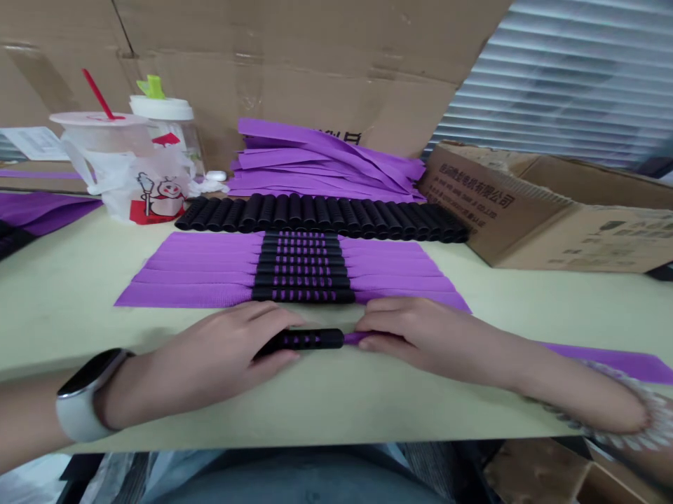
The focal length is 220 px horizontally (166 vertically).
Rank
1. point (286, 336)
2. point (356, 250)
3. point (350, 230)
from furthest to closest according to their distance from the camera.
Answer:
point (350, 230) → point (356, 250) → point (286, 336)

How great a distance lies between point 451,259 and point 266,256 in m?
0.30

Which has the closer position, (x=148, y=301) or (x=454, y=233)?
(x=148, y=301)

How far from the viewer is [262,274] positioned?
10.14 inches

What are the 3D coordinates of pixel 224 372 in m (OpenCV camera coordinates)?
(-0.077, 0.110, 0.142)

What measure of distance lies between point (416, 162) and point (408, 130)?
0.09m

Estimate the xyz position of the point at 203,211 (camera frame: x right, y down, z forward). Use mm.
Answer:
(-226, -91, 346)

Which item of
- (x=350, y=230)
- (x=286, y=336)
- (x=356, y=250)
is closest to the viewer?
(x=286, y=336)

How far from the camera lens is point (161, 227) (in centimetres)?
31.3

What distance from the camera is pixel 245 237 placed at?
31.0 centimetres

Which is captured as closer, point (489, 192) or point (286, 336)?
point (286, 336)

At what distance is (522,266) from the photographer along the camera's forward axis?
0.38 m

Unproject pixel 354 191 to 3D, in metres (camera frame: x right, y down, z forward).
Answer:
(0.036, -0.180, 0.503)

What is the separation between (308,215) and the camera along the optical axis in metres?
0.35

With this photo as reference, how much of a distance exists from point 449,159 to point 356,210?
0.26 metres

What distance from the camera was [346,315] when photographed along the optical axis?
24.9 centimetres

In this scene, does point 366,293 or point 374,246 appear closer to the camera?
point 366,293

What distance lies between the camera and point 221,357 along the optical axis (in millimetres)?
141

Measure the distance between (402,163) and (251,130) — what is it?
326 millimetres

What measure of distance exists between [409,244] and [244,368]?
33.0 centimetres

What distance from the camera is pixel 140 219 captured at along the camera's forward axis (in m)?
0.30

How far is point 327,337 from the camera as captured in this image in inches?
8.09

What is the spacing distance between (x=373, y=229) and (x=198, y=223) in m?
0.28
